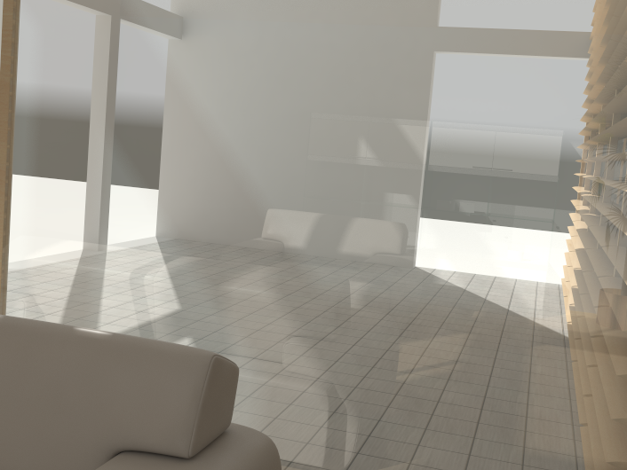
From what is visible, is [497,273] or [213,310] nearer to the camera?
[497,273]

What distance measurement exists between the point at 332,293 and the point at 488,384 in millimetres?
621

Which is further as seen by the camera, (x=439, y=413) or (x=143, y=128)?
(x=143, y=128)

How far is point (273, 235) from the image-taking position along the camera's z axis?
9.46 ft

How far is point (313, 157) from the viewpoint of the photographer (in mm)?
2816

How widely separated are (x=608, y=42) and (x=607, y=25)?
0.05 metres

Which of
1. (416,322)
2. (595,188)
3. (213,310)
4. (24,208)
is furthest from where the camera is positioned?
(24,208)

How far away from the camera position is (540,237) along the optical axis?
2619mm

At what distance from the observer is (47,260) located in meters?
3.17

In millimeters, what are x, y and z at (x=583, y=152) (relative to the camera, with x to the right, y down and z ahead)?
(873, -269, 2559)

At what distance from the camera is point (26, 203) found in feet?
10.4

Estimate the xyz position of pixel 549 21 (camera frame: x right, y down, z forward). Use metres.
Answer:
(0.76, -0.69, 2.55)

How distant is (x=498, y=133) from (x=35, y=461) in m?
1.74

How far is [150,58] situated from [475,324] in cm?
155

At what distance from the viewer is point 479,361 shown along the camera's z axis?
8.90 ft

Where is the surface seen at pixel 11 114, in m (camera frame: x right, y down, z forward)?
(-1.22, -0.49, 3.16)

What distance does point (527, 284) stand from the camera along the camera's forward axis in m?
2.64

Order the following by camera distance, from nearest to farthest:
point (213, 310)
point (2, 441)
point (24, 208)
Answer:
1. point (2, 441)
2. point (213, 310)
3. point (24, 208)

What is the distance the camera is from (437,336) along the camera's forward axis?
2745 mm

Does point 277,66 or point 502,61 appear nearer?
point 502,61

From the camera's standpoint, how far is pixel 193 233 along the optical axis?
2.98 metres

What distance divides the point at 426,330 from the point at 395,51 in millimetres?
971

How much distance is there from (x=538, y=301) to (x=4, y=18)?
7.61 feet
